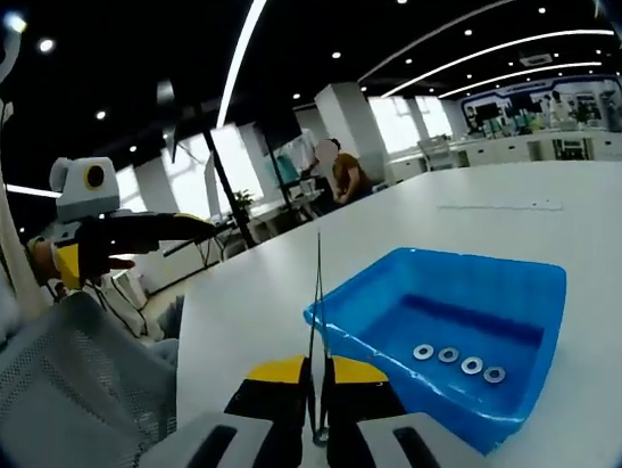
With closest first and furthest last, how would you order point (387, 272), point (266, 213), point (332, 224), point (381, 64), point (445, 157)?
1. point (387, 272)
2. point (332, 224)
3. point (266, 213)
4. point (445, 157)
5. point (381, 64)

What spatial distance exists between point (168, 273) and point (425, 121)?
6.777 m

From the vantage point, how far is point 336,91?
363.3 cm

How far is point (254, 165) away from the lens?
438.9cm

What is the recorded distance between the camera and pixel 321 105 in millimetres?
4076

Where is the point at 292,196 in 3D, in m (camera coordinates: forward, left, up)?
(2.452, 0.188, 0.387)

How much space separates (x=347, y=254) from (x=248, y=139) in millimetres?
4509

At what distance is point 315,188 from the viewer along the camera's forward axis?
2.564m

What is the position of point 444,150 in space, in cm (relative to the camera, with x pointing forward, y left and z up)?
(238.9, -155.5, 98.7)

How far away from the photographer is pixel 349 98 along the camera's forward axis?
12.277 ft

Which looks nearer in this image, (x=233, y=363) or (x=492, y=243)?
(x=233, y=363)

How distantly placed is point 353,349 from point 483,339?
0.104m

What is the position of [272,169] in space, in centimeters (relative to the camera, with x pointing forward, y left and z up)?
(205.2, 34.3, 57.3)

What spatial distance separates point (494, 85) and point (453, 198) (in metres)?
6.651

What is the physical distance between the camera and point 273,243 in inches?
28.59

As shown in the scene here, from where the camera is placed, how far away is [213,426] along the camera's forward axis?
45 millimetres

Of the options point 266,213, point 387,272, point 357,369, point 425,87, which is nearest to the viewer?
point 357,369

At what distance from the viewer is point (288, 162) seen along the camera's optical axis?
75.42 inches

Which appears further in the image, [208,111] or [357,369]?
[208,111]

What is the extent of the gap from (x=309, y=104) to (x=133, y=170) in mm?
3766

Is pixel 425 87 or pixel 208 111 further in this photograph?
pixel 425 87

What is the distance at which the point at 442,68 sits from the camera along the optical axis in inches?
139.20

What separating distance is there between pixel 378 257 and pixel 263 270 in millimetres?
248
